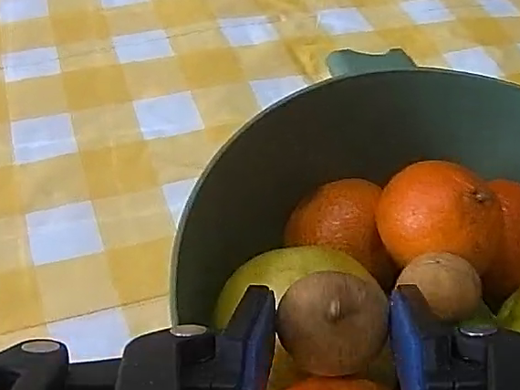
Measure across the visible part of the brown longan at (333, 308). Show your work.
Real size: about 2.5 cm
Edges: (333, 270), (333, 377)
Size in the image = 377 - 270 = 107 px
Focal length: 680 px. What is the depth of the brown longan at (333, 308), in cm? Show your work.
Depth = focal length * real size / size in the image = 680 * 2.5 / 107 = 15.9 cm
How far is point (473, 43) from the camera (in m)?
0.417
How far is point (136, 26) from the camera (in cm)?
36.4
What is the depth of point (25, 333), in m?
0.226
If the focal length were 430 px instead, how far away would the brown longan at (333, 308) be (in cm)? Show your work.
Depth = focal length * real size / size in the image = 430 * 2.5 / 107 = 10.0 cm
